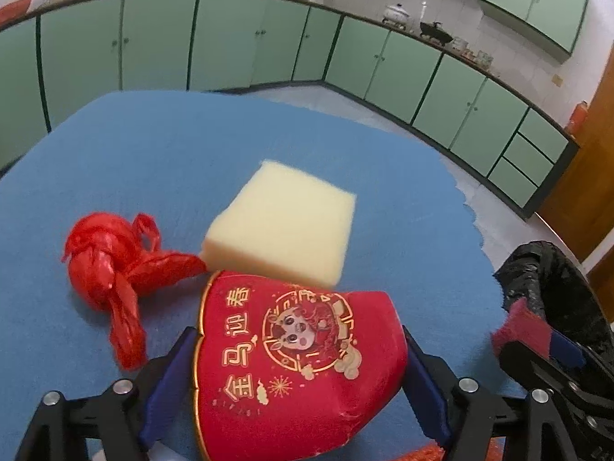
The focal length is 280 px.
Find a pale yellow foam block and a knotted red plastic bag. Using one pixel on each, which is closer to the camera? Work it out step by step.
Pale yellow foam block: at (286, 228), depth ≈ 15.7 cm
Knotted red plastic bag: at (112, 266), depth ≈ 11.4 cm
Depths: 11.4 < 15.7
Closer: knotted red plastic bag
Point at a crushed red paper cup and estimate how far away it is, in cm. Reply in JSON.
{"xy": [296, 367], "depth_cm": 9.4}
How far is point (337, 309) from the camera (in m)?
0.11
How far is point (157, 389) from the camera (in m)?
0.07
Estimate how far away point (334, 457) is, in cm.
11.1
